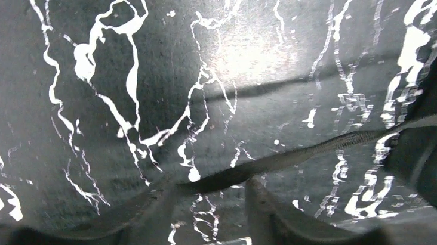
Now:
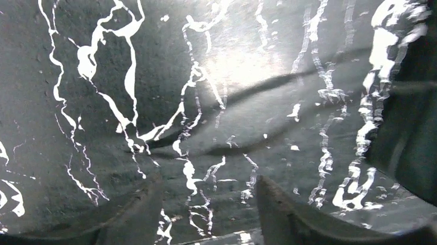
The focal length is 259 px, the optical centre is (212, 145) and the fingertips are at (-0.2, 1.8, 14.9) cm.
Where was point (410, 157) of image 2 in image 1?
[434, 165]
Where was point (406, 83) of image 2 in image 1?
[435, 88]
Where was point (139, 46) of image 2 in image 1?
[142, 45]
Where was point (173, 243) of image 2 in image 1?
out of view
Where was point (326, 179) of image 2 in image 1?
[340, 186]
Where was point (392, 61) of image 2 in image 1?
[421, 63]
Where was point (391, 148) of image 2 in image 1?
[413, 156]
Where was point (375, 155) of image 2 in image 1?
[395, 163]
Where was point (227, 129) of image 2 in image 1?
[236, 134]
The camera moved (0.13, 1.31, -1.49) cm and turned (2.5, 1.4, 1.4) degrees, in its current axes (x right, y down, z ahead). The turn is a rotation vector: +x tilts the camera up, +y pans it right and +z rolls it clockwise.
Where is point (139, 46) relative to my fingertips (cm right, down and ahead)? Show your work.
Same point in image 1: (142, 45)
Lens distortion: small
Without the rotation = (142, 45) rotated by (-2.5, -1.4, -1.4) degrees = (134, 59)
Parallax in y = 59 - 46 = 13 px
Pixels from centre = 59 - 145 = -86 px
Depth = (focal length * move down - pixels from centre * move ahead) / parallax = (259 * 1.31 - (-86) * (-1.49)) / 13 = (339.29 - 128.14) / 13 = 211.15 / 13 = 16.2 cm
Right of the camera = (x - centre x) * depth / focal length = (139 - 212) * 16.2 / 259 = -4.6 cm
Down from the camera = (y - centre y) * depth / focal length = (46 - 145) * 16.2 / 259 = -6.2 cm
Offset = (right, down, depth) - fingertips = (-4.6, -6.2, 16.2) - (-0.2, 1.8, 14.9) = (-4.4, -8.0, 1.3) cm
Would the fingertips close on that exact spot? no
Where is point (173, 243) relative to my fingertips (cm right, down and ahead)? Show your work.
Same point in image 1: out of view, so can't triangulate
Estimated depth ~ 26.3 cm
Right of the camera = (x - centre x) * depth / focal length = (173 - 212) * 26.3 / 259 = -4.0 cm
Down from the camera = (y - centre y) * depth / focal length = (243 - 145) * 26.3 / 259 = 10.0 cm
Offset = (right, down, depth) - fingertips = (-4.0, 10.0, 26.3) - (-0.2, 1.8, 14.9) = (-3.8, 8.2, 11.4) cm
Would the fingertips close on that exact spot? no
